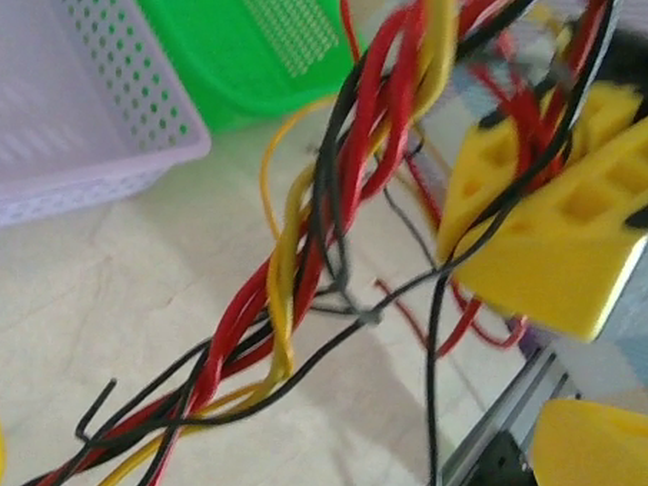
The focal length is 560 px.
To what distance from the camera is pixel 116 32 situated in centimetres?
41.0

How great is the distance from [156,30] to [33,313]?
0.22 meters

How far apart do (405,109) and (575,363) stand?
31.36 inches

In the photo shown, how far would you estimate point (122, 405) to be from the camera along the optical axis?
350 mm

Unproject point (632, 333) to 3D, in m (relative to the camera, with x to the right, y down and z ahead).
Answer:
(0.079, 0.023, 0.154)

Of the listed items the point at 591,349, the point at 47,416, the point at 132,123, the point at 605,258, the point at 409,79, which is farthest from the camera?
the point at 591,349

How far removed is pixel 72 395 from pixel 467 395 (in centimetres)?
42.3

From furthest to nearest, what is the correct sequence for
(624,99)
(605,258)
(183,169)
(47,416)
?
1. (183,169)
2. (47,416)
3. (624,99)
4. (605,258)

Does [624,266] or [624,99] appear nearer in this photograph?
[624,266]

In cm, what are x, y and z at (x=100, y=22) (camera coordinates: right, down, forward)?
(-17.5, -17.4, 41.7)

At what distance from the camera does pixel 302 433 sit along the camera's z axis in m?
0.44

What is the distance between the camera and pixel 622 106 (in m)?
0.15

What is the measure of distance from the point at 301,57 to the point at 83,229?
337 millimetres

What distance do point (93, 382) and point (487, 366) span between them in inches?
18.42

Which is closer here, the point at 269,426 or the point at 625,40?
the point at 625,40

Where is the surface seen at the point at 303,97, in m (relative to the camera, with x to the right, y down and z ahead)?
(-0.017, -0.123, 0.470)

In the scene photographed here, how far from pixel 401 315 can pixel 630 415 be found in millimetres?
513

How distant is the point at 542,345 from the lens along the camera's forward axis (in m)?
0.80

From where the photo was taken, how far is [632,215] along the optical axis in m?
0.13

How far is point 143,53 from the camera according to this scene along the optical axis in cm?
40.0

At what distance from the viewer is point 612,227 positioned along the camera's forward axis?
0.424 feet

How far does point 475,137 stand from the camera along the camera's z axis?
159 mm
